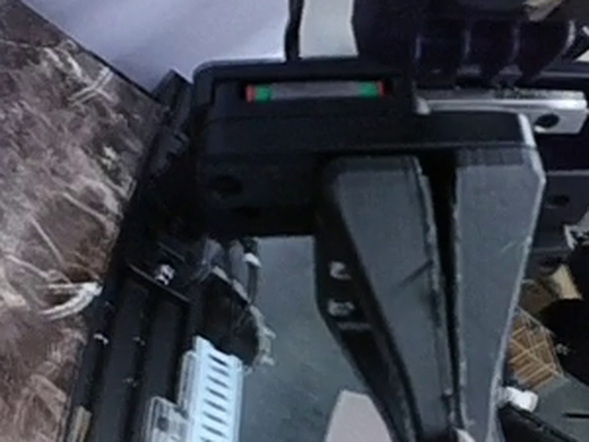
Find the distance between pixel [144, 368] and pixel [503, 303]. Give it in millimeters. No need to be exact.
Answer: 369
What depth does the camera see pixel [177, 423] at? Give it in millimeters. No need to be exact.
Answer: 441
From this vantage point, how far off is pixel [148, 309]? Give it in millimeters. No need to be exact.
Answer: 492
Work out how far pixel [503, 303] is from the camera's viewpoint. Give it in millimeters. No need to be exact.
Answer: 127
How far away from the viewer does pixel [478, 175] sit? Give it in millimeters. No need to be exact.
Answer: 132
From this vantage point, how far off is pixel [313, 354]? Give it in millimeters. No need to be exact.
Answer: 598
